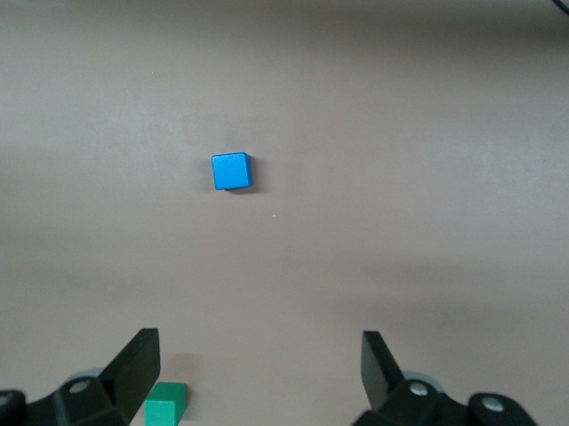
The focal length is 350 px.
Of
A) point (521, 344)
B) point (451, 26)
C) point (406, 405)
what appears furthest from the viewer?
point (521, 344)

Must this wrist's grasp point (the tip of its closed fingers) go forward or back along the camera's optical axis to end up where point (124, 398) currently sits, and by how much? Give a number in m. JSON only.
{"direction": "back", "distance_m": 0.047}

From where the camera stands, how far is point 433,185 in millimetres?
533

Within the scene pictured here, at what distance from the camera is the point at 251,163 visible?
21.14 inches

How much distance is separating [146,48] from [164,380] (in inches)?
21.29

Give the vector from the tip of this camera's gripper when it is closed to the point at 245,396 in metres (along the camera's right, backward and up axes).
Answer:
(-0.058, -0.412, -0.247)

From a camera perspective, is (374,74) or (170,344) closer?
(374,74)

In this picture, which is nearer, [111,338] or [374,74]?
[374,74]

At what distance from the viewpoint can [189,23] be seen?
1.711 ft

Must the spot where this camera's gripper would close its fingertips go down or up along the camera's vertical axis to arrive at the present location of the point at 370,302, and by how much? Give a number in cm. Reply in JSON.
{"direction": "down", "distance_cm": 8.2}

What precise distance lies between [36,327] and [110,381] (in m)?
0.605

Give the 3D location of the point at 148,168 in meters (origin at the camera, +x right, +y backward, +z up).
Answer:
(-0.220, -0.544, 0.073)

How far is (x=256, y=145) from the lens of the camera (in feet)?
1.756

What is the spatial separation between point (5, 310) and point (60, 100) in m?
0.362

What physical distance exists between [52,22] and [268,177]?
410 mm

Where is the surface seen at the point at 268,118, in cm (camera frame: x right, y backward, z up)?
(-2.9, -53.1, 14.8)

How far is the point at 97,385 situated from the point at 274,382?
0.516 m

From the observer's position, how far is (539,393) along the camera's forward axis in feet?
1.834

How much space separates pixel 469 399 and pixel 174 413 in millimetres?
555

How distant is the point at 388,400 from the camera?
0.337ft

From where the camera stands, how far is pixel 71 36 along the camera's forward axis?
1.732 feet

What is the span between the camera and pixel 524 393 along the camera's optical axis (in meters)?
0.560

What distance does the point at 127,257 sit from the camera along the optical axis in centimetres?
55.8

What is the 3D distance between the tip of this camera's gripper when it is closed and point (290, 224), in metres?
0.384

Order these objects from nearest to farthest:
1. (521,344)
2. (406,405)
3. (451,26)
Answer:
1. (406,405)
2. (451,26)
3. (521,344)

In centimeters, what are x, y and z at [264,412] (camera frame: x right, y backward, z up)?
(-3.8, -57.7, -33.5)

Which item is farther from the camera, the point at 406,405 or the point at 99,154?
the point at 99,154
